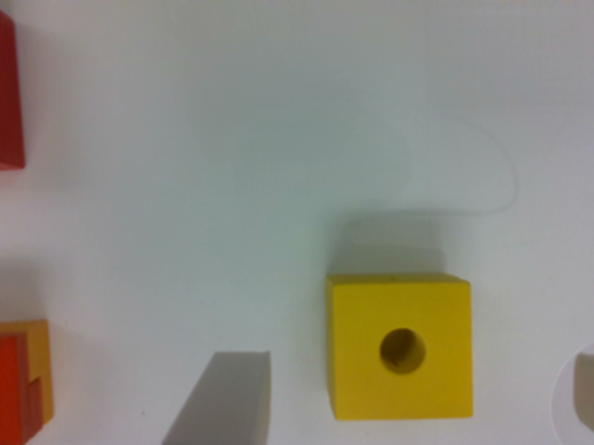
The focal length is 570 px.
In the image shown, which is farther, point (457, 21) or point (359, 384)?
point (457, 21)

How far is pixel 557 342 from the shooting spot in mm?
237

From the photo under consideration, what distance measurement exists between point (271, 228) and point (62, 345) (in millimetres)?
96

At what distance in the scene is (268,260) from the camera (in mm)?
232

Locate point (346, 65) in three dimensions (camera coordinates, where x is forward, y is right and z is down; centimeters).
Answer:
(23.2, 1.9, -6.3)

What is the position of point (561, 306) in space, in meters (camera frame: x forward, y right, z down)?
(0.237, 0.109, 0.035)

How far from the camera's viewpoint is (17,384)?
20.4 centimetres

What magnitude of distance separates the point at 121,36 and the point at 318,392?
0.164 metres

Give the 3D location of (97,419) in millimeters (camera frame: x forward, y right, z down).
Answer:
(232, -81, 80)

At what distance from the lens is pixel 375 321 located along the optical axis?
0.675ft

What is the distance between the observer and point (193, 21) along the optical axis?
0.229 meters

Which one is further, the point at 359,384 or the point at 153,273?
the point at 153,273

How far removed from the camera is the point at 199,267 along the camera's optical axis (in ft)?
0.760

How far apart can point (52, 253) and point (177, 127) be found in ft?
0.233

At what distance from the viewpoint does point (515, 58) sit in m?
0.234

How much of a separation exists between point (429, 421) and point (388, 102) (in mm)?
132

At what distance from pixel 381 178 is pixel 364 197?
0.010 m

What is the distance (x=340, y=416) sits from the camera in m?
0.207

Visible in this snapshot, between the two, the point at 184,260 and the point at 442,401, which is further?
the point at 184,260

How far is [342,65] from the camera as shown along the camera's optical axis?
0.760ft

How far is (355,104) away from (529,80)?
7.2 centimetres
